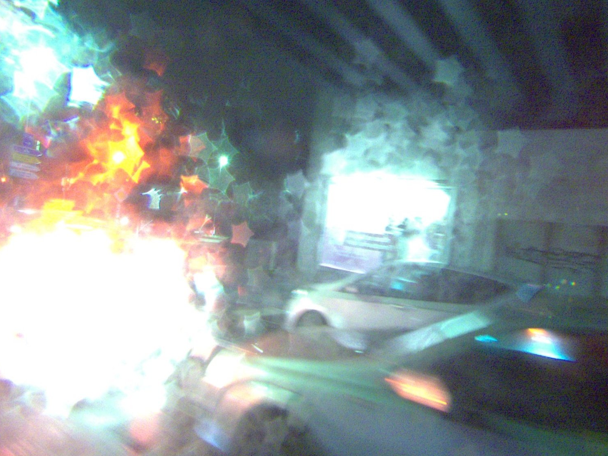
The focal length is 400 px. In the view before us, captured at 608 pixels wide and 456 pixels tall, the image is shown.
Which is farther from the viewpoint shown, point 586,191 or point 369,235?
point 369,235

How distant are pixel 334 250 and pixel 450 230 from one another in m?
3.42

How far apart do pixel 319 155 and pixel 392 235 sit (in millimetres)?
3526

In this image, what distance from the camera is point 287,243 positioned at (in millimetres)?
16380

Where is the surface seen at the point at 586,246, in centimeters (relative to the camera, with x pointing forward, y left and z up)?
(919, -644, -40)

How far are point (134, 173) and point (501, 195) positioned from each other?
11.9m

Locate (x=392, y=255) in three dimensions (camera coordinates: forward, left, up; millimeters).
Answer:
(11360, -2510, -738)

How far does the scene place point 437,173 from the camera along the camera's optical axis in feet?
36.1

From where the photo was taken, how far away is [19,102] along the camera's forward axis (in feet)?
86.2

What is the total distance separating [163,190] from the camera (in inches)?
2459

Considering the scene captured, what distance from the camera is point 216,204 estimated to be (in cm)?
7467

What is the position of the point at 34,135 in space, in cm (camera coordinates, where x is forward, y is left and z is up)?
(2720, 1805, 596)

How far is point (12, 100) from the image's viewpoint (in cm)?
2610

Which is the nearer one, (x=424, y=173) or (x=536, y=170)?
(x=536, y=170)

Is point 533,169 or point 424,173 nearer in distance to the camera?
point 533,169

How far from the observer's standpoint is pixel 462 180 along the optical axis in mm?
10674

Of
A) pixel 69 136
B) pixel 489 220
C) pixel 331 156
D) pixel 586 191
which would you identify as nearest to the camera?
pixel 586 191

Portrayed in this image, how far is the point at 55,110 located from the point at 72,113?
1.00m

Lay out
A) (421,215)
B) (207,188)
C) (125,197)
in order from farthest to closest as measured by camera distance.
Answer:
(207,188) → (125,197) → (421,215)

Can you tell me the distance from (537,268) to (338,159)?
242 inches

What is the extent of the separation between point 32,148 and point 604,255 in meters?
31.3

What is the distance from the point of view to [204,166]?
251ft

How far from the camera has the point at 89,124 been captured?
194ft
